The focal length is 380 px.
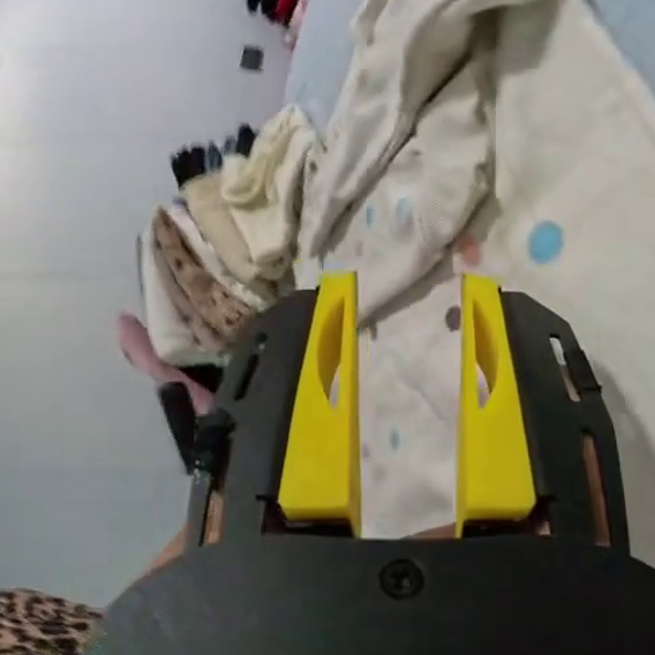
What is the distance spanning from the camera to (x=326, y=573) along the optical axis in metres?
0.050

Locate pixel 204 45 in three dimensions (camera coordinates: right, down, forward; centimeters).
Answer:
(-56.6, -111.8, 125.9)

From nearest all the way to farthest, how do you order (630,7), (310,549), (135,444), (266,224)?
1. (310,549)
2. (630,7)
3. (266,224)
4. (135,444)

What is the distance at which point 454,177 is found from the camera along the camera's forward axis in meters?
0.181

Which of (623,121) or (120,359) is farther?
(120,359)

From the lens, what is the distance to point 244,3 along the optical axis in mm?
1318

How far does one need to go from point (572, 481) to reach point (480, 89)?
0.186m

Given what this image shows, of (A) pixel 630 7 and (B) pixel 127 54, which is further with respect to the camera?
(B) pixel 127 54

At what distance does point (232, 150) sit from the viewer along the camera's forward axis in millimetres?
827

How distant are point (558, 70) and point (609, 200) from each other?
0.065 metres

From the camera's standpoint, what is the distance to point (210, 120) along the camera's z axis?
124.4cm

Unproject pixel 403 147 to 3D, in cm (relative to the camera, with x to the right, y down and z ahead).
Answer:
(5.2, -13.1, 24.9)

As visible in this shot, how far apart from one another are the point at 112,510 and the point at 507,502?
124.2 centimetres

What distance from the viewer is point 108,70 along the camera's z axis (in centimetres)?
113.9

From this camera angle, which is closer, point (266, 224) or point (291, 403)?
point (291, 403)

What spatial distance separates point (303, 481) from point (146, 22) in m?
1.897

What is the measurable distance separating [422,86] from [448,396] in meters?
0.186

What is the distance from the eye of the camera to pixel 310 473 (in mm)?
69

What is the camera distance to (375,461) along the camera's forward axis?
353 millimetres

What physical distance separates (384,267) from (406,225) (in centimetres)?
5.7

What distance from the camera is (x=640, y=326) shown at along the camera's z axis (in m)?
0.094

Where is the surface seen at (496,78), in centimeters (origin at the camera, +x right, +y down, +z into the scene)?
(7.9, -12.4, 14.8)

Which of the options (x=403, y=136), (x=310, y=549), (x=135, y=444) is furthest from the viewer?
(x=135, y=444)
